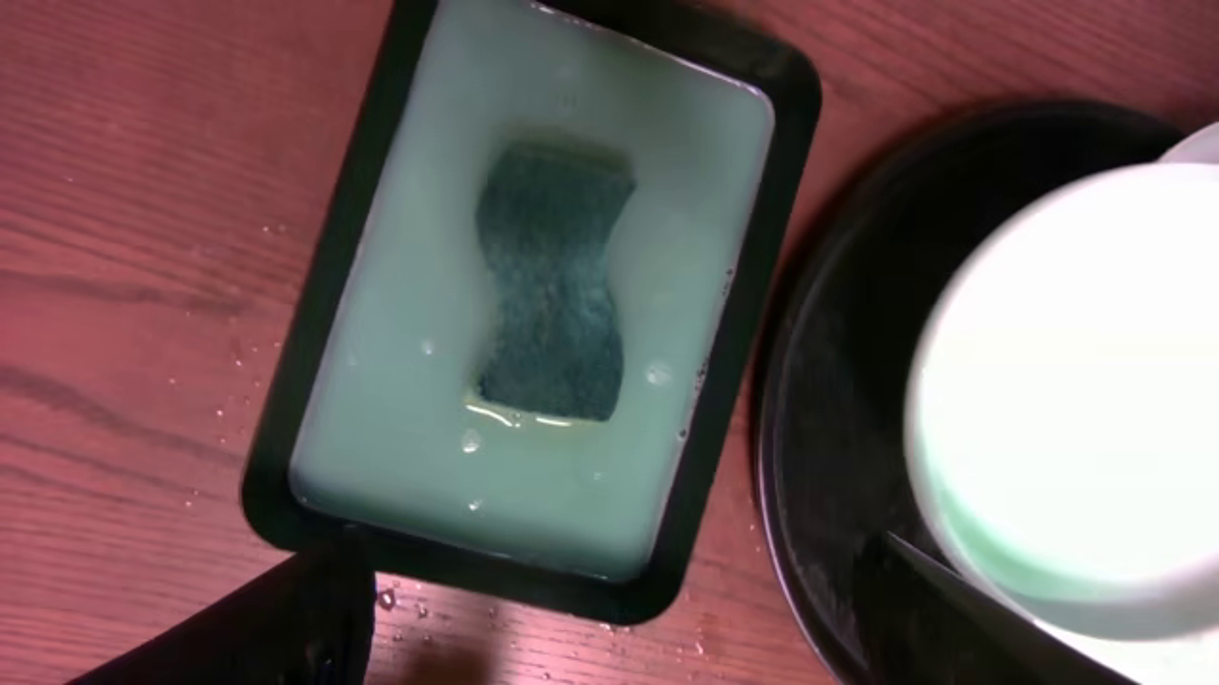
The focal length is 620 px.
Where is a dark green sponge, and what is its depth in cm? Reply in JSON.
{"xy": [555, 286], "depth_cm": 28.3}
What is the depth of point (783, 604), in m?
0.32
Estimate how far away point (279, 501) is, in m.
0.27
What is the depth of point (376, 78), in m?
0.28
